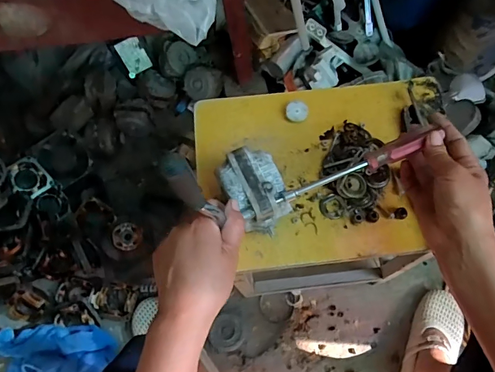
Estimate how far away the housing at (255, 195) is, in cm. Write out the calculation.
Edges: (228, 152), (271, 233)
True size ≈ 9.9 cm
Apparent size = √((271 - 228)² + (233 - 152)²) = 92 px
Focal length ≈ 400 px
Distance = focal length · true size / apparent size = 400 · 9.9 / 92 = 43.0 cm
